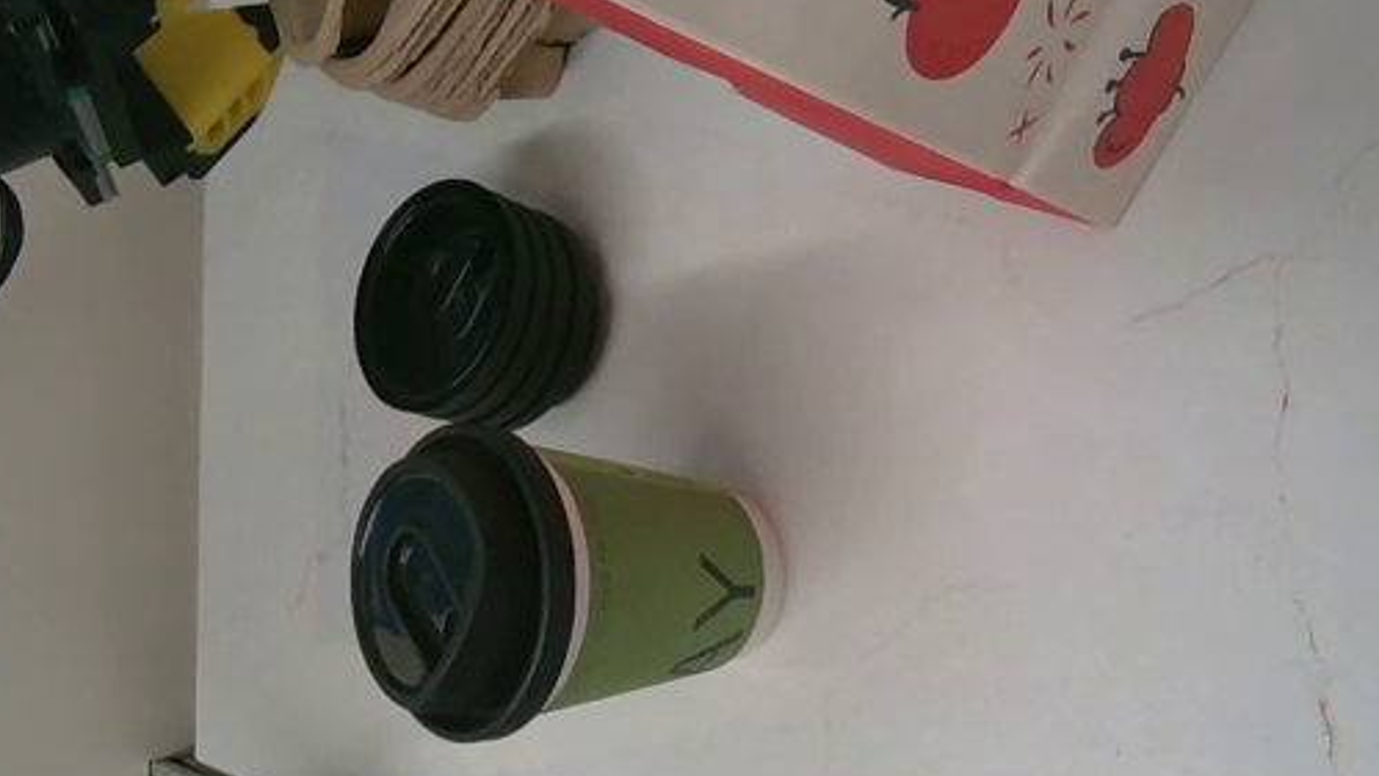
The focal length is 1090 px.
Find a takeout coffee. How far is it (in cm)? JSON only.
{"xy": [567, 606], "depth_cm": 27.9}
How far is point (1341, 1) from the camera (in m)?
0.247
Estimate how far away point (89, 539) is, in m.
0.739
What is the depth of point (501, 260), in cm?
40.4
